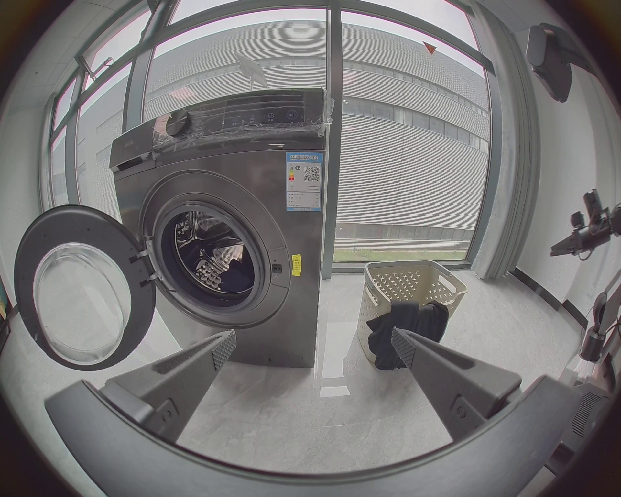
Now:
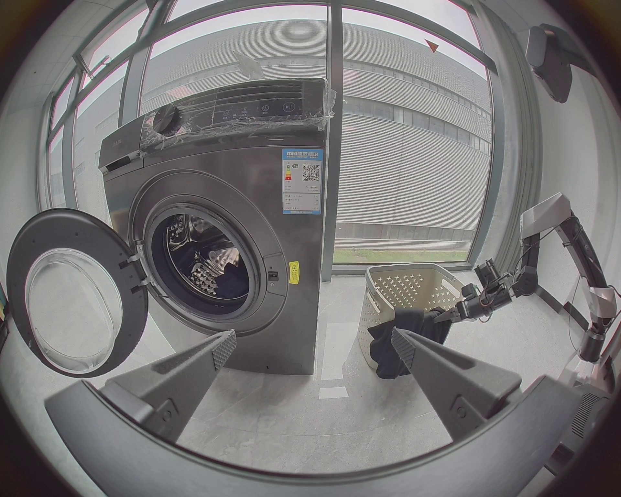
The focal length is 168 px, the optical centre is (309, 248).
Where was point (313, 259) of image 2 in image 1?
[314, 255]
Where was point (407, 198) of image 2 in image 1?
[406, 198]
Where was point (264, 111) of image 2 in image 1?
[269, 118]
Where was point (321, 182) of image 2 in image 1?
[321, 183]
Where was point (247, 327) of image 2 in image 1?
[251, 319]
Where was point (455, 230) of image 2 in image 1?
[456, 230]
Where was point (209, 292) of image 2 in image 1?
[214, 287]
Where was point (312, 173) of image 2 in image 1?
[313, 174]
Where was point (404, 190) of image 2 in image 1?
[402, 190]
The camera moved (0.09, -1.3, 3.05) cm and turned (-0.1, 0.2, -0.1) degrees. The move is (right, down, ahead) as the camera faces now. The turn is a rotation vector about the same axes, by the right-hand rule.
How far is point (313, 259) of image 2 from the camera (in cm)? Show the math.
In image 1: (314, 255)
Lens distortion: small
With the camera's turn undone = (314, 255) rotated by (0.1, -0.2, 0.1) degrees = (313, 255)
Parallax in y = 255 − 259 = -4 px, too small to triangulate
Estimated depth ≈ 32.9 cm
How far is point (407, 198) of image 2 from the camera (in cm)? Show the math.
In image 1: (406, 198)
Lens distortion: too large to triangulate
Estimated depth ≈ 105.4 cm
